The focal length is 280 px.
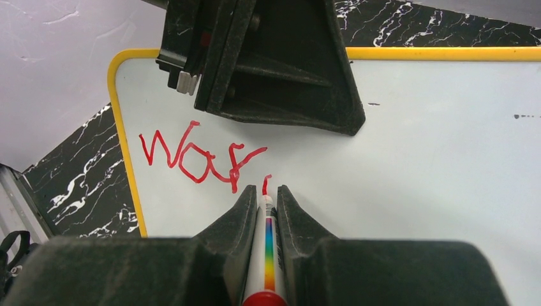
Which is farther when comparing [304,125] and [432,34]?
[432,34]

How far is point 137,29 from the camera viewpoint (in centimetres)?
57.3

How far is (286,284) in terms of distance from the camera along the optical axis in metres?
0.07

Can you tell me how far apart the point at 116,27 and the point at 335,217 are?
591 mm

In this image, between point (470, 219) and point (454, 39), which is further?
point (454, 39)

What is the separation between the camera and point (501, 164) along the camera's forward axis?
136 millimetres

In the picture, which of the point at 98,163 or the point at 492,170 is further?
the point at 98,163

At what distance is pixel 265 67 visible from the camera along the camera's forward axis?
0.11 metres

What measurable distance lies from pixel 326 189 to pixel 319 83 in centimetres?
6.4

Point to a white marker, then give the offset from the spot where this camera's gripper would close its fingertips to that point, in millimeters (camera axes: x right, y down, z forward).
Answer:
(268, 242), offset (1, 11, -53)

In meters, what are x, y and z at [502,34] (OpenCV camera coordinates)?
(0.374, -0.196, 0.442)

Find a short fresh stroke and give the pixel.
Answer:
(266,183)

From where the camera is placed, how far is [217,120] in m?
0.16

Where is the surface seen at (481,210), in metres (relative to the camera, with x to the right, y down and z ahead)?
(0.110, 0.028, 0.143)

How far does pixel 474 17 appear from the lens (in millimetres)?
476

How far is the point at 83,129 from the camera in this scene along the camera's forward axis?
1.732 ft

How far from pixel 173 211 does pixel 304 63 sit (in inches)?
5.14

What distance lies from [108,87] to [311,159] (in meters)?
0.13

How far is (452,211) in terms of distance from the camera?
0.15 metres
